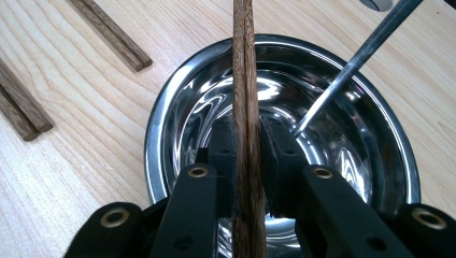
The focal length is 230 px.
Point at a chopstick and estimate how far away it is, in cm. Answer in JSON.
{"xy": [134, 56], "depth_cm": 16.5}
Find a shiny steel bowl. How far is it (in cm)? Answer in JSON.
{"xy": [354, 141], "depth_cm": 14.2}
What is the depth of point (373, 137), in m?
0.135
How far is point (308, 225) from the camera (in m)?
0.069
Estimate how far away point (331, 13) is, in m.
0.233
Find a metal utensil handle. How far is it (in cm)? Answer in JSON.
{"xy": [374, 44], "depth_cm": 13.1}
